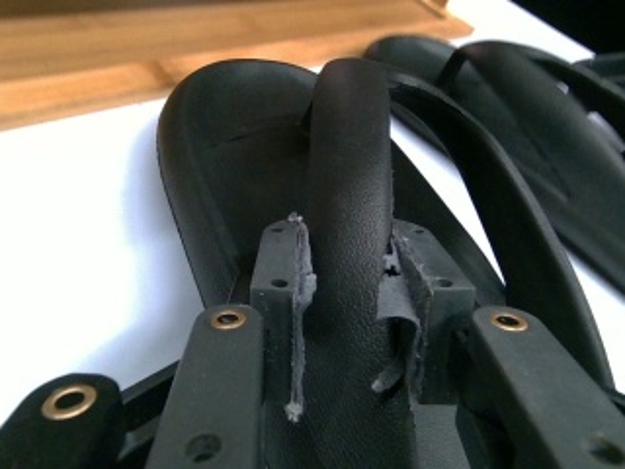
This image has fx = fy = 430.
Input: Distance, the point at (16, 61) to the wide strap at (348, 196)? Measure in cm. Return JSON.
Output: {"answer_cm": 19.7}
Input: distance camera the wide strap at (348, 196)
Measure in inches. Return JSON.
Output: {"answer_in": 4.2}
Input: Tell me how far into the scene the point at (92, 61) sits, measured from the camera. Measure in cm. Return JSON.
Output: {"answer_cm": 22.1}
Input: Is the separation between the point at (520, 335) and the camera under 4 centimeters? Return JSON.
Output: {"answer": false}
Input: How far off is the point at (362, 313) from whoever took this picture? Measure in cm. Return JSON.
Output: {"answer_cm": 9.1}
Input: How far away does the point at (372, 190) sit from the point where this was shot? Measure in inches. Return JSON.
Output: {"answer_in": 4.3}
